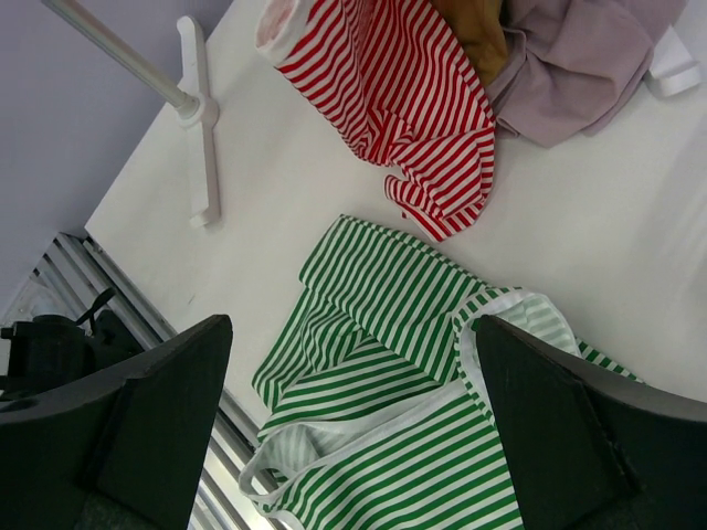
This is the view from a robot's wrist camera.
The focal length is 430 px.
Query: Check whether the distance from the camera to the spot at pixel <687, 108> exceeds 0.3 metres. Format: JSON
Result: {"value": true}
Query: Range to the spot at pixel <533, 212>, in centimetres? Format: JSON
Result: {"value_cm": 39}
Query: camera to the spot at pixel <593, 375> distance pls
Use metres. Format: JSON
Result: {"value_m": 0.09}
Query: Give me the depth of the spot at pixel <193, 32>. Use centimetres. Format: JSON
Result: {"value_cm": 66}
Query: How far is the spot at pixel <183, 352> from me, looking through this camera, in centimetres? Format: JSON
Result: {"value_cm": 11}
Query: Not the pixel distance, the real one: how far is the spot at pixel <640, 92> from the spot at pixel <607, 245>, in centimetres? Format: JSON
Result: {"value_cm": 14}
